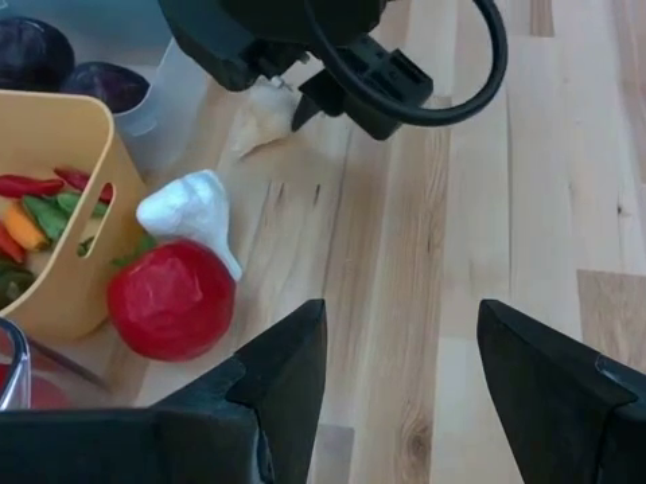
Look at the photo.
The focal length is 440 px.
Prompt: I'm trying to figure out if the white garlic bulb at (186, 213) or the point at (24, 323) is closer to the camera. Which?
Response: The point at (24, 323).

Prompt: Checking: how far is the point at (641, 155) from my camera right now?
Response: Its depth is about 306 millimeters.

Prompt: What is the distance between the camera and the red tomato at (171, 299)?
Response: Maybe 231 millimeters.

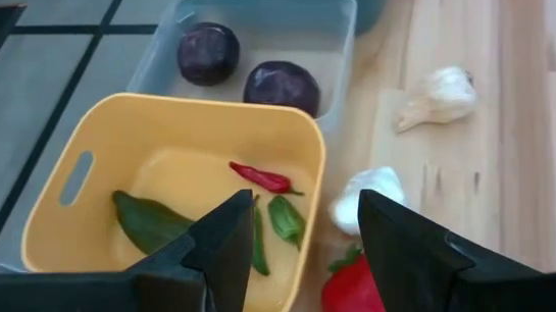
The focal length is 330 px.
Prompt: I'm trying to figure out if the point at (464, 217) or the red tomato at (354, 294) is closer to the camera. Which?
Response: The red tomato at (354, 294).

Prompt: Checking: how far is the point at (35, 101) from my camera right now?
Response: Its depth is about 1701 millimeters.

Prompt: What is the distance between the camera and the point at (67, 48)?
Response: Maybe 1816 millimeters.

